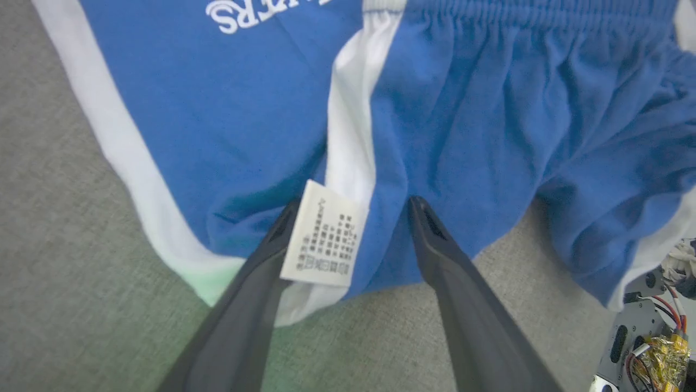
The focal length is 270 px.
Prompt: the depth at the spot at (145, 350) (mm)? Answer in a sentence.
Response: Measured from the camera, the spot at (145, 350) is 80mm away.

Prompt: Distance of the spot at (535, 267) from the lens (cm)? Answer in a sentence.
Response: The camera is separated from the spot at (535, 267) by 12.9cm.

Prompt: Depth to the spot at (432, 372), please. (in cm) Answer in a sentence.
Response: The range from the camera to the spot at (432, 372) is 10.4cm.

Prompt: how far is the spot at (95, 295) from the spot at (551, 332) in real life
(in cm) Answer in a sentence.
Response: Measured point to point, the spot at (551, 332) and the spot at (95, 295) are 19.6cm apart.

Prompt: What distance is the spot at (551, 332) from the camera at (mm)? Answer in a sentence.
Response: Looking through the camera, the spot at (551, 332) is about 130mm away.

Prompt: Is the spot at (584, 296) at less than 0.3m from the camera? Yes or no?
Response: yes

